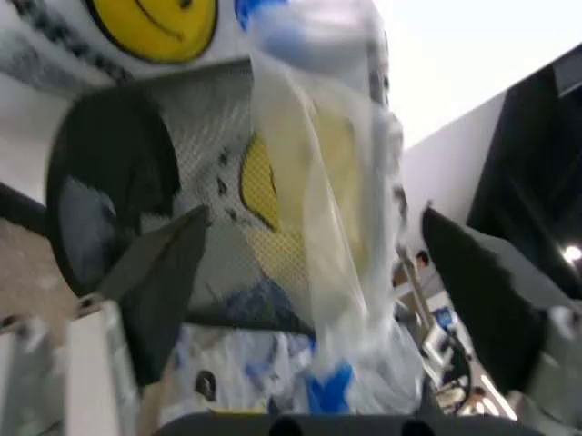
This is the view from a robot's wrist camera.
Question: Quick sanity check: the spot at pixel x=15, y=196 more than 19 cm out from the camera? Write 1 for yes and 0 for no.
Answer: 1

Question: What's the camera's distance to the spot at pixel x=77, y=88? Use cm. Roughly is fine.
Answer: 29 cm

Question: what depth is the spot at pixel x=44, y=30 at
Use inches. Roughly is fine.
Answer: 10 in

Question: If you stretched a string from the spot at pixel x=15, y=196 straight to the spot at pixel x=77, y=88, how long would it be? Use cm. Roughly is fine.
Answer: 27 cm

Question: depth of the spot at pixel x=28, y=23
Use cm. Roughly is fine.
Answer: 23 cm

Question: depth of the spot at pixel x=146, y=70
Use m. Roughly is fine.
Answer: 0.34 m

